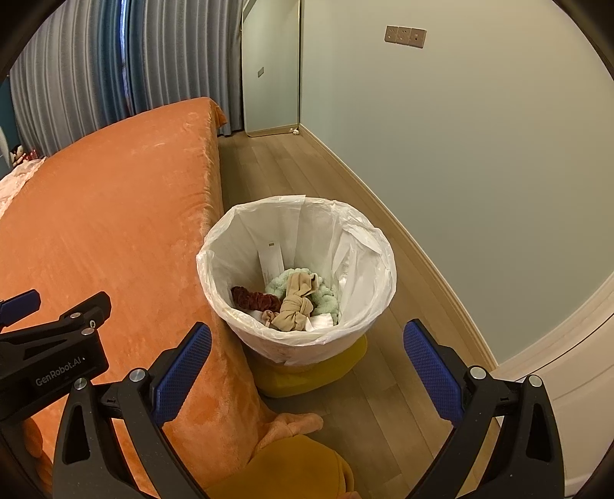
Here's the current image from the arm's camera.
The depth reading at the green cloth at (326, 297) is 44.5 cm.
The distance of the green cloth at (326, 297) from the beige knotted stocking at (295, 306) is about 9.3 cm.
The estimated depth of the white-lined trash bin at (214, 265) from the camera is 29.8 cm.
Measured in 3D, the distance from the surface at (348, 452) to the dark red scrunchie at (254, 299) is 56.5 cm.
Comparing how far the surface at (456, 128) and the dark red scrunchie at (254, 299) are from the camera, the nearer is the dark red scrunchie at (254, 299).
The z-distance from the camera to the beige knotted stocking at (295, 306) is 36.9 cm.
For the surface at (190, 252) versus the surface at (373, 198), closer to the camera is the surface at (190, 252).
